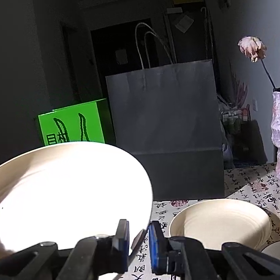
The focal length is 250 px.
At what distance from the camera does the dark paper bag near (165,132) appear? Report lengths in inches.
Close to 23.1 in.

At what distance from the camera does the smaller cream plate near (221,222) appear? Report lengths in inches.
Close to 20.0 in.

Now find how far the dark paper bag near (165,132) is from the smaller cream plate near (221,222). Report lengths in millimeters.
It comes to 242 mm.

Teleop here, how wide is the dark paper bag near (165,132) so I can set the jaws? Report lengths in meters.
roughly 0.259 m

